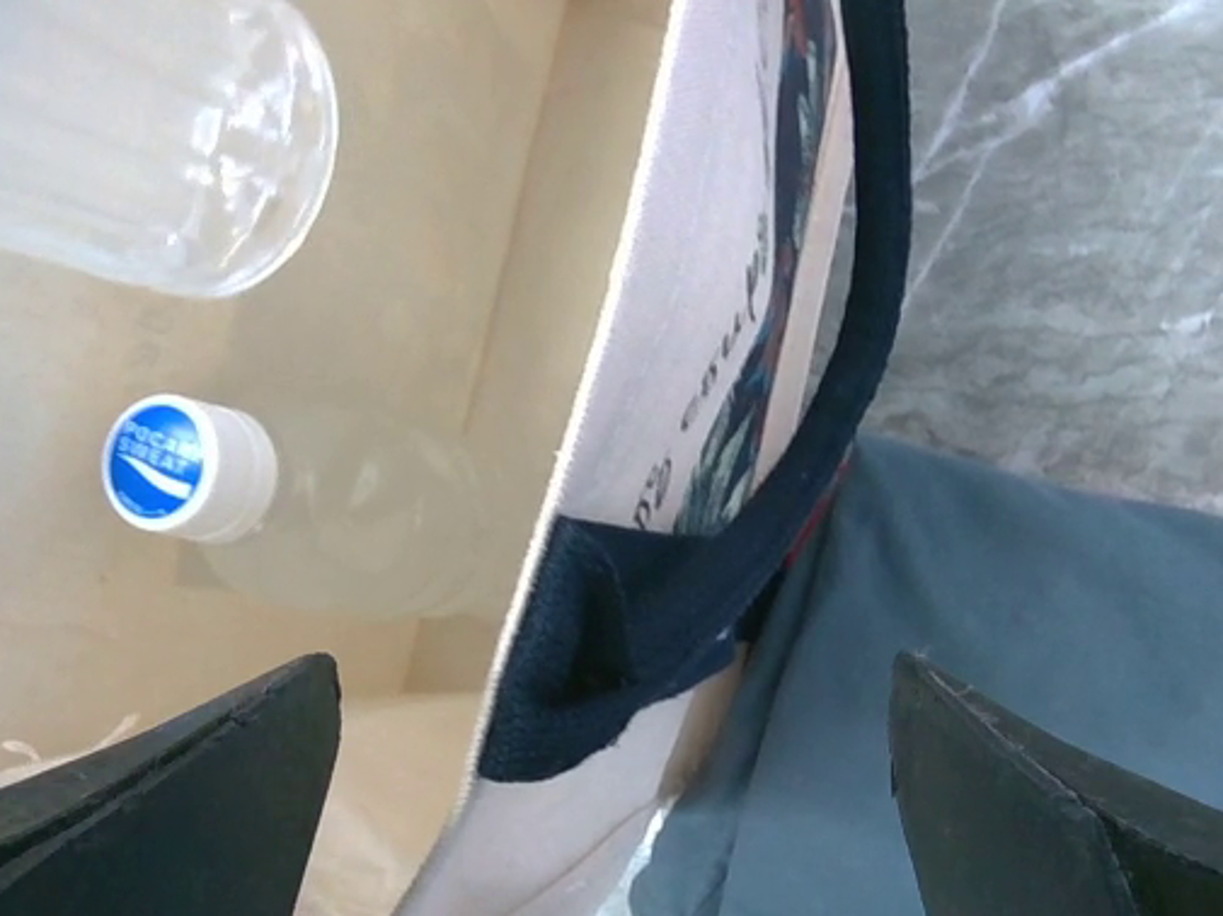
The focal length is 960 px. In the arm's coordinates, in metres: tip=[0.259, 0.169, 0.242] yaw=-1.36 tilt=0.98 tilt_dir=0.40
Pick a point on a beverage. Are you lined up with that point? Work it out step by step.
Beverage: at (119, 132)
Spot straight below the gripper: (605, 680)
Gap right in the image ≈ -0.129 m
Gap up in the image ≈ 0.124 m
Image right, in the arm's axes = (cos(yaw), sin(yaw)) = (cos(-1.36), sin(-1.36)) = (0.209, -0.978)
Image up, in the arm's axes = (-sin(yaw), cos(yaw)) = (0.978, 0.209)
Move = gap right · image right + gap up · image up = -0.129 · (0.209, -0.978) + 0.124 · (0.978, 0.209) = (0.094, 0.152) m
New position = tip + move = (0.259, 0.169) + (0.094, 0.152) = (0.353, 0.321) m
Distance to move = √(0.094² + 0.152²) = 0.179 m
Lined up (within 0.02 m)? 0.179 ≥ 0.02, so no
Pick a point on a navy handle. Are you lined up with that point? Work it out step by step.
Navy handle: at (635, 609)
Spot straight below the gripper: (605, 680)
Gap right in the image ≈ 0.006 m
Gap up in the image ≈ 0.011 m
Image right, in the arm's axes = (cos(yaw), sin(yaw)) = (cos(-1.36), sin(-1.36)) = (0.209, -0.978)
Image up, in the arm's axes = (-sin(yaw), cos(yaw)) = (0.978, 0.209)
Move = gap right · image right + gap up · image up = 0.006 · (0.209, -0.978) + 0.011 · (0.978, 0.209) = (0.012, -0.004) m
New position = tip + move = (0.259, 0.169) + (0.012, -0.004) = (0.271, 0.165) m
Distance to move = √(0.012² + (-0.004)²) = 0.013 m
Lined up (within 0.02 m)? 0.013 < 0.02, so yes
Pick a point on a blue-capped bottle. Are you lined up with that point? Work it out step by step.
Blue-capped bottle: at (328, 507)
Spot straight below the gripper: (605, 680)
Gap right in the image ≈ -0.090 m
Gap up in the image ≈ 0.038 m
Image right, in the arm's axes = (cos(yaw), sin(yaw)) = (cos(-1.36), sin(-1.36)) = (0.209, -0.978)
Image up, in the arm's axes = (-sin(yaw), cos(yaw)) = (0.978, 0.209)
Move = gap right · image right + gap up · image up = -0.090 · (0.209, -0.978) + 0.038 · (0.978, 0.209) = (0.018, 0.096) m
New position = tip + move = (0.259, 0.169) + (0.018, 0.096) = (0.277, 0.265) m
Distance to move = √(0.018² + 0.096²) = 0.098 m
Lined up (within 0.02 m)? 0.098 ≥ 0.02, so no
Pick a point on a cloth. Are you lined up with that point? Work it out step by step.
Cloth: at (1216, 657)
Spot straight below the gripper: (605, 680)
Gap right in the image ≈ 0.135 m
Gap up in the image ≈ 0.002 m
Image right, in the arm's axes = (cos(yaw), sin(yaw)) = (cos(-1.36), sin(-1.36)) = (0.209, -0.978)
Image up, in the arm's axes = (-sin(yaw), cos(yaw)) = (0.978, 0.209)
Move = gap right · image right + gap up · image up = 0.135 · (0.209, -0.978) + 0.002 · (0.978, 0.209) = (0.030, -0.132) m
New position = tip + move = (0.259, 0.169) + (0.030, -0.132) = (0.289, 0.037) m
Distance to move = √(0.030² + (-0.132)²) = 0.135 m
Lined up (within 0.02 m)? 0.135 ≥ 0.02, so no
